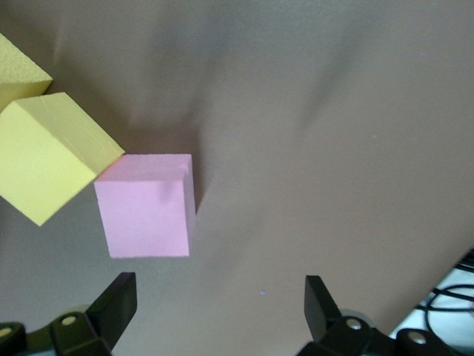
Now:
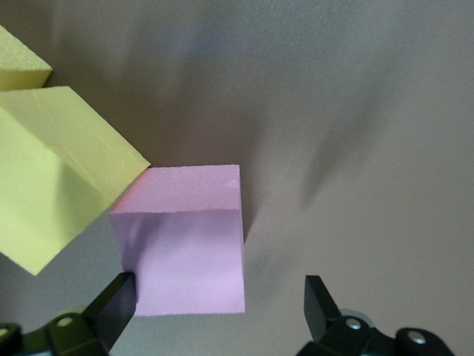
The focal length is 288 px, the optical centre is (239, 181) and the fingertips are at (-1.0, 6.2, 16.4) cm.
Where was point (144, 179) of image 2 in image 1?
[120, 162]
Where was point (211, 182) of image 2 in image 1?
[168, 165]
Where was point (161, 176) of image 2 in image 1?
[132, 160]
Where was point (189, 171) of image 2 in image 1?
[154, 158]
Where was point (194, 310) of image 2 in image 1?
[153, 253]
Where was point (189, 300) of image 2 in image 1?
[149, 245]
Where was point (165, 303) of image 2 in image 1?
[132, 248]
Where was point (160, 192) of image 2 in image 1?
[131, 170]
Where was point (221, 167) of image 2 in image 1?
[177, 156]
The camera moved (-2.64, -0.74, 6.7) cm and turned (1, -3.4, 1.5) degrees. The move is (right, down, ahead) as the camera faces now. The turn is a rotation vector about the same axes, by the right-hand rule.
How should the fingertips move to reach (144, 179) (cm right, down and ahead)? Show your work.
In image 1: (120, 162)
Lens distortion: small
Corrected for the turn = (120, 162) rotated by (-1, 3.4, -1.5) degrees = (139, 170)
Shift in y = 170 - 179 = -9 px, too small to triangulate
Estimated depth ≈ 16.3 cm
Right of the camera = (x - centre x) × depth / focal length = (144 - 239) × 16.3 / 288 = -5.4 cm
Down from the camera = (y - centre y) × depth / focal length = (179 - 181) × 16.3 / 288 = -0.1 cm
Offset = (right, down, depth) - fingertips = (-5.4, -0.1, 16.3) - (-1.0, 6.2, 16.4) = (-4.4, -6.3, -0.1) cm
Between the fingers? no
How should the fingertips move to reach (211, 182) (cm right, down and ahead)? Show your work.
In image 1: (168, 165)
Lens distortion: small
Corrected for the turn = (168, 165) rotated by (-1, 3.4, -1.5) degrees = (186, 172)
Shift in x = 186 - 211 = -25 px
Pixels from centre = 186 - 239 = -53 px
Depth = (focal length × move right - pixels from centre × move ahead) / shift = (288 × (-2.64) - (-53) × 6.7) / (-25) = (-760.32 - (-355.1)) / (-25) = -405.22 / (-25) = 16.2 cm
Right of the camera = (x - centre x) × depth / focal length = (211 - 239) × 16.2 / 288 = -1.6 cm
Down from the camera = (y - centre y) × depth / focal length = (182 - 181) × 16.2 / 288 = 0.1 cm
Offset = (right, down, depth) - fingertips = (-1.6, 0.1, 16.2) - (-1.0, 6.2, 16.4) = (-0.6, -6.1, -0.2) cm
Between the fingers? no
